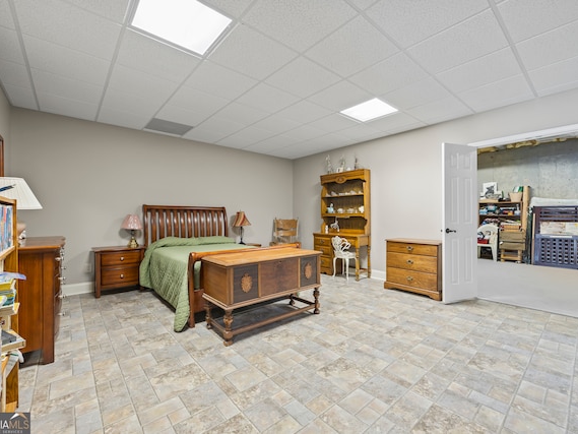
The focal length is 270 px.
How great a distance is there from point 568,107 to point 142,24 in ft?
15.2

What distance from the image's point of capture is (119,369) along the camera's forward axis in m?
2.19

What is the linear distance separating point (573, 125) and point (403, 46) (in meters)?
2.52

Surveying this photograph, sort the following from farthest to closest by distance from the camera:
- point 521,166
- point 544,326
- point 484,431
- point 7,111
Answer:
point 521,166 > point 7,111 > point 544,326 > point 484,431

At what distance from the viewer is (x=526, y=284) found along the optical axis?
4874 mm

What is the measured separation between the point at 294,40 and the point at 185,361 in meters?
2.86

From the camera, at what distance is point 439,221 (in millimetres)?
4404

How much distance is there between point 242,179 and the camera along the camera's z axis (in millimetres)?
6139

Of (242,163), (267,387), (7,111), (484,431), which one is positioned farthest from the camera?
(242,163)

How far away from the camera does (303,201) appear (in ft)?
22.4

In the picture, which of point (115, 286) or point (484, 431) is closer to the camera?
point (484, 431)

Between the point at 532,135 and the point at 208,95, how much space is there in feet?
13.6

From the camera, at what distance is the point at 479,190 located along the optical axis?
8.08 metres

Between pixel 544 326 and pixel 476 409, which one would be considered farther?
pixel 544 326

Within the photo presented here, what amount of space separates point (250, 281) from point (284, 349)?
28.0 inches

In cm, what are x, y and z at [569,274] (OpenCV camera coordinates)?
(590, 122, 569)

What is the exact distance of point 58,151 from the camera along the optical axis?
13.4 feet

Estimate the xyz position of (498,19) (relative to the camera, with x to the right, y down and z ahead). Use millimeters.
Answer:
(1595, -1502, 2063)

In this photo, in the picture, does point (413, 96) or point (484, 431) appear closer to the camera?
point (484, 431)

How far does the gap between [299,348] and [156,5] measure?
2.98 m

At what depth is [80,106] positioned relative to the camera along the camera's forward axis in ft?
12.1

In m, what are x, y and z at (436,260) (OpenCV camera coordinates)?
(2.14, 0.63, 3.94)

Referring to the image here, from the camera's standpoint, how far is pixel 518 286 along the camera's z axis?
4711 mm
